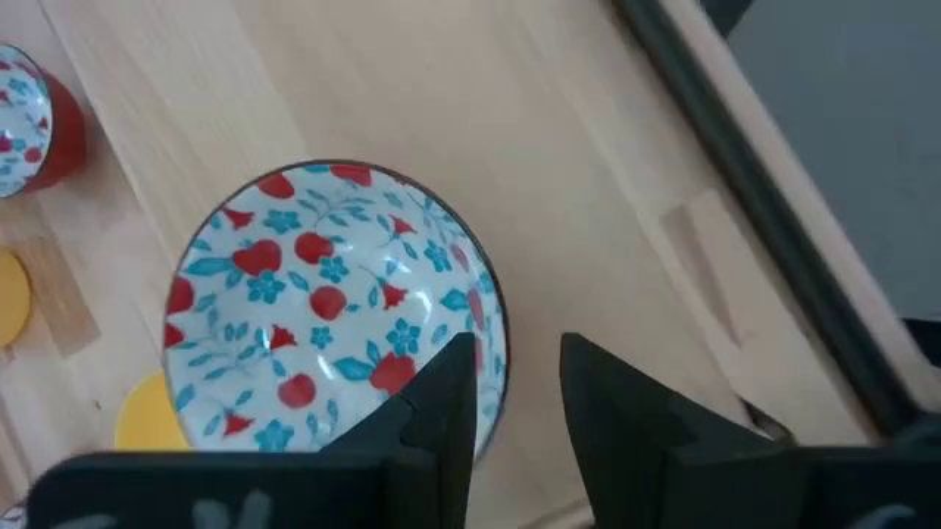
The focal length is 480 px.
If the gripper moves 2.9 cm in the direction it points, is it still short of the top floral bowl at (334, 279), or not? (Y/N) Y
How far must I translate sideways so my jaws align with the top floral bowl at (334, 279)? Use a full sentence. For the fingers to line up with the top floral bowl at (334, 279), the hand should shift 63 mm to the left.
